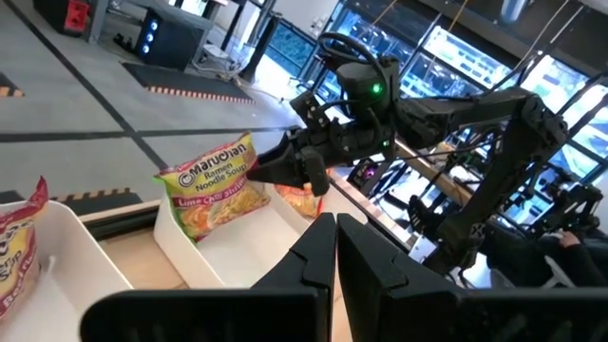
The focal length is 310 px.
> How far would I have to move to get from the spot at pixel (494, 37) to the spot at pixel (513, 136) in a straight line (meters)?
That's roughly 4.248 meters.
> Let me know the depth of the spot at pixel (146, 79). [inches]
118.7 inches or so.
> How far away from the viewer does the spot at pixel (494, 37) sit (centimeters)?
The spot at pixel (494, 37) sits about 387.4 centimeters away.
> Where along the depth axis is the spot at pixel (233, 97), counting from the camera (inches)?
About 155.0 inches from the camera.
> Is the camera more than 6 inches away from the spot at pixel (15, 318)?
Yes
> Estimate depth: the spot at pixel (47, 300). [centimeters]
28.9 centimeters, roughly.
